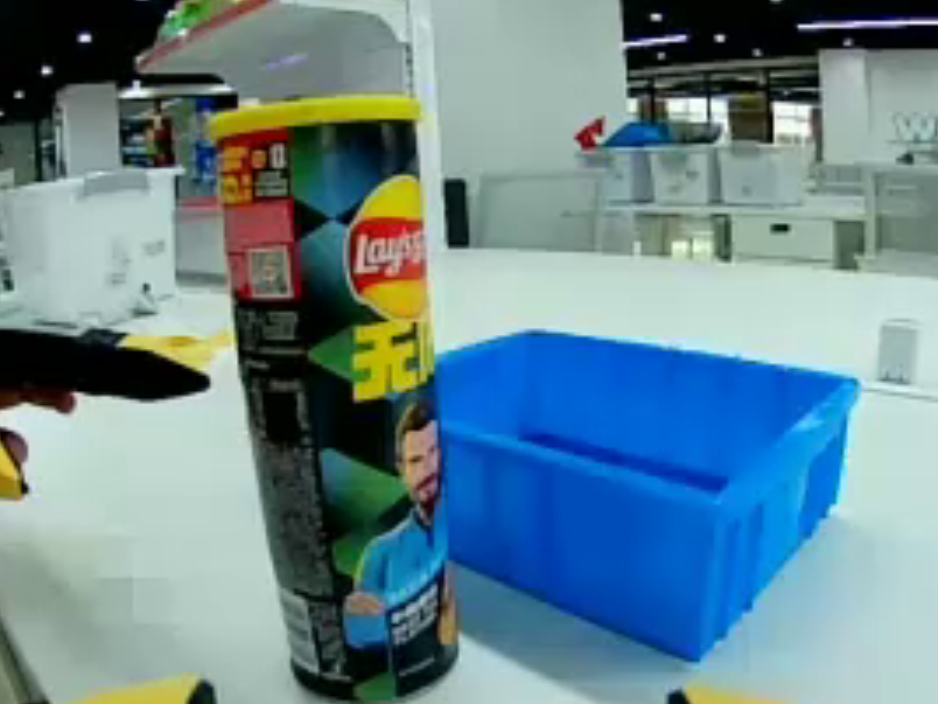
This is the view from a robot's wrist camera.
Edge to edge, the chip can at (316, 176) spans 6.0 cm.
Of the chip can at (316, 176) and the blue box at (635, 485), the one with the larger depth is the blue box.
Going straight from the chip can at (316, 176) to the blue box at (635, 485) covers 15.0 cm.
